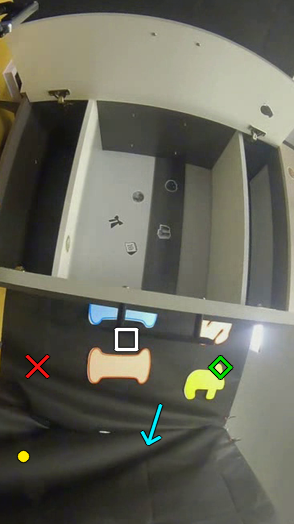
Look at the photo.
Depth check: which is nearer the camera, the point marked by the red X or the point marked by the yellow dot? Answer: point marked by the yellow dot
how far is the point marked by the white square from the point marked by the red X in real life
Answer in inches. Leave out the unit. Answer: 18.2
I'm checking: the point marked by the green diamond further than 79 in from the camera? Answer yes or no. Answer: No
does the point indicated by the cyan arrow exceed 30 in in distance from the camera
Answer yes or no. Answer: Yes
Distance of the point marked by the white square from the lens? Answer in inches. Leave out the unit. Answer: 41.1
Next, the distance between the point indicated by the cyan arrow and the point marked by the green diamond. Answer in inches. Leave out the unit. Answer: 21.4
